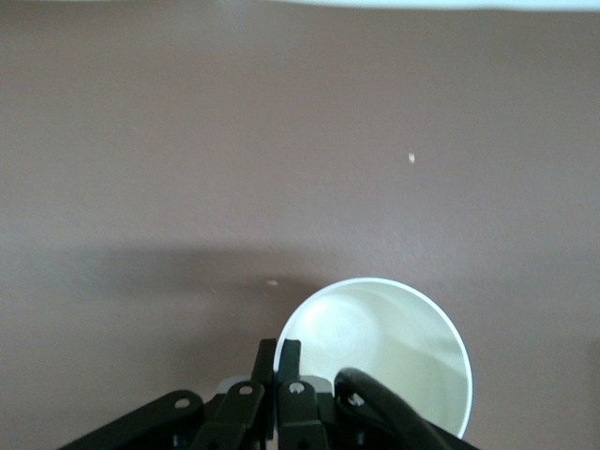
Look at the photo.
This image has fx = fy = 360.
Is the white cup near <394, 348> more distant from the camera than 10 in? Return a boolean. False
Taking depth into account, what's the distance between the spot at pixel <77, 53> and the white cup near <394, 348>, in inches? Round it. The distance from the spot at pixel <77, 53> to the white cup near <394, 348> is 11 in.
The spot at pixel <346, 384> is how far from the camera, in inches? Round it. In this image, the depth of the spot at pixel <346, 384> is roughly 5 in.
